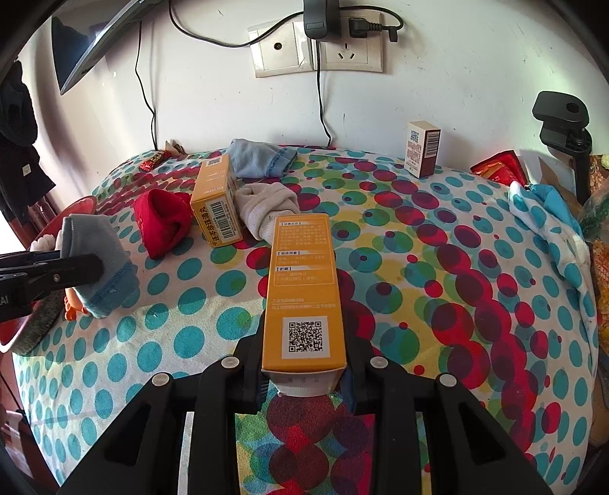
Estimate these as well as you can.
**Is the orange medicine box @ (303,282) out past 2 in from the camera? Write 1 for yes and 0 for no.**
1

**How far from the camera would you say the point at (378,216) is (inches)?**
7.8

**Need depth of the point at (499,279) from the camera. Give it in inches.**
5.4

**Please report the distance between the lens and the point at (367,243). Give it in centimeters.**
17.9

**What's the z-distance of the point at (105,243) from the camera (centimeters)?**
12.0

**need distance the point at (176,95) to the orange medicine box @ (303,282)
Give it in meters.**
0.428

